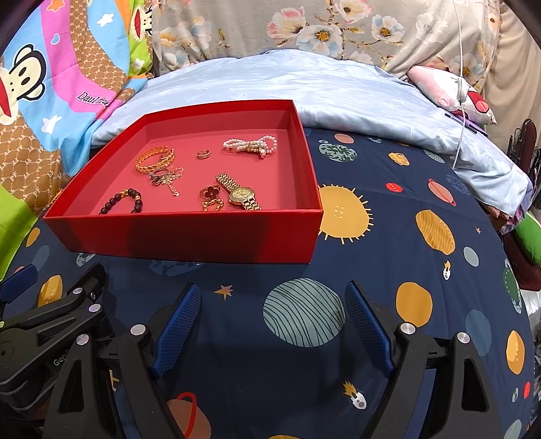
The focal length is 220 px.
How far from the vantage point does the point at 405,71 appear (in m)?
0.73

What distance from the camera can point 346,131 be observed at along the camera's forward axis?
312mm

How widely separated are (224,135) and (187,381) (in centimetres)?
30.1

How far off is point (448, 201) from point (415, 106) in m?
0.46

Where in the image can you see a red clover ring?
(211,193)

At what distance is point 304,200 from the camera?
161mm

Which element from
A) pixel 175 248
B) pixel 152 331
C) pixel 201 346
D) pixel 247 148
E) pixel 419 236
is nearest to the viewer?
pixel 152 331

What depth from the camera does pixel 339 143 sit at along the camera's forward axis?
0.29m

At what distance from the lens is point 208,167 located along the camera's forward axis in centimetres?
23.7

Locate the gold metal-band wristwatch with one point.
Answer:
(240, 194)

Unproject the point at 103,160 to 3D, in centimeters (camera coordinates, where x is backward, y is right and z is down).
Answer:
(-20.4, -20.8, -7.7)

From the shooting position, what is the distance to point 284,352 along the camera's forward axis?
105 millimetres

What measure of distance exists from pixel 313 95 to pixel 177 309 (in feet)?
1.37

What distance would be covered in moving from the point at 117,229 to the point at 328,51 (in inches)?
44.34

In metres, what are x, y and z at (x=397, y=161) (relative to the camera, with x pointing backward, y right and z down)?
(-0.262, 0.179, -0.084)

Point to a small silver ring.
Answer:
(203,153)

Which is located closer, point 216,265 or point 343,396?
point 343,396

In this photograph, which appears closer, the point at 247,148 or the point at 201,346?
the point at 201,346

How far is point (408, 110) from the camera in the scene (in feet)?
1.30

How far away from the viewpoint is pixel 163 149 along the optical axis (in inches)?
10.63
